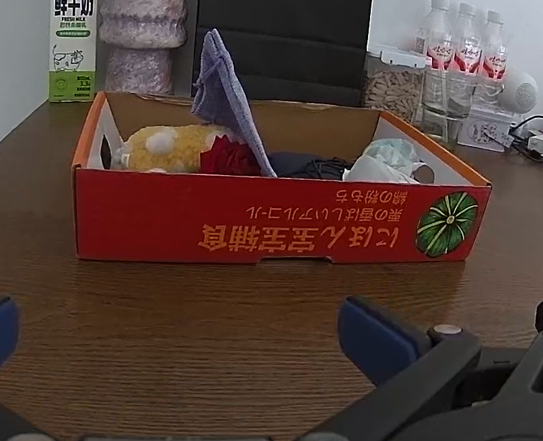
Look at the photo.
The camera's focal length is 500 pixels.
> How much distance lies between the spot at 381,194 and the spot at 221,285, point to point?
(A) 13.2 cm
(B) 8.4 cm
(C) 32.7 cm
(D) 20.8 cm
(A)
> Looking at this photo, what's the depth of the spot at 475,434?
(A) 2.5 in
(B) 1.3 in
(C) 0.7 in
(A)
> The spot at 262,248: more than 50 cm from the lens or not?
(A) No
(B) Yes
(A)
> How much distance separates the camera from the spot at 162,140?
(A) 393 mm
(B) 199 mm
(A)
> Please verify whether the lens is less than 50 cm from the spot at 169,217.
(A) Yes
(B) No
(A)
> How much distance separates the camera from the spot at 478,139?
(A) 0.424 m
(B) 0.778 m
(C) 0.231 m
(B)
